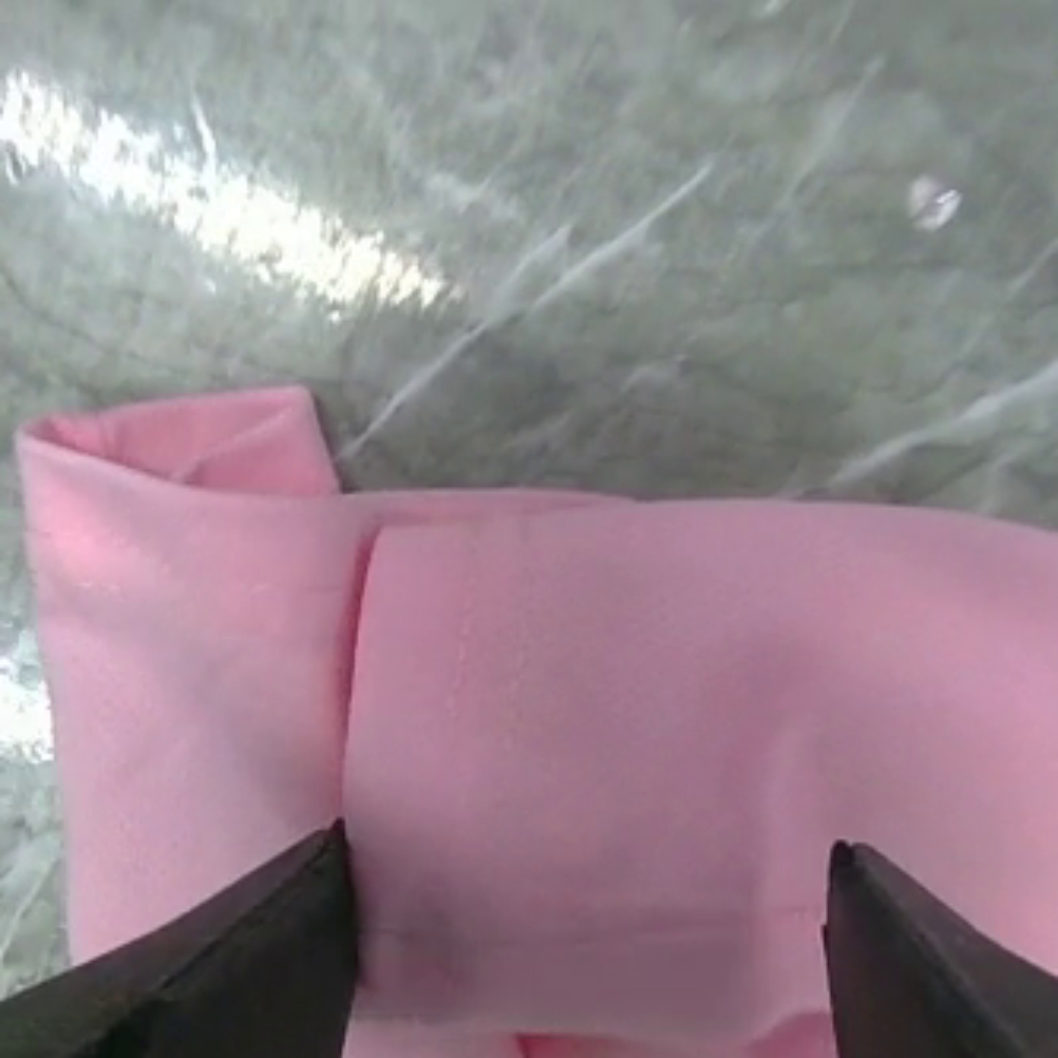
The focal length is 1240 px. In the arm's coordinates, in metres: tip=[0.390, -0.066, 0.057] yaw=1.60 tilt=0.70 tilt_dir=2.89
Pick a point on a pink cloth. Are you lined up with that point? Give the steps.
Pink cloth: pixel (593, 723)
Where the gripper would land if lowered vertically: (567, 819)
Gap right in the image ≈ 0.004 m
Gap up in the image ≈ 0.013 m
Image right, in the arm's axes = (cos(yaw), sin(yaw)) = (cos(1.60), sin(1.60)) = (-0.029, 1.000)
Image up, in the arm's axes = (-sin(yaw), cos(yaw)) = (-1.000, -0.029)
Move = gap right · image right + gap up · image up = 0.004 · (-0.029, 1.000) + 0.013 · (-1.000, -0.029) = (-0.013, 0.004) m
New position = tip + move = (0.390, -0.066) + (-0.013, 0.004) = (0.377, -0.062) m
Distance to move = √((-0.013)² + 0.004²) = 0.014 m
Lined up (within 0.02 m)? 0.014 < 0.02, so yes
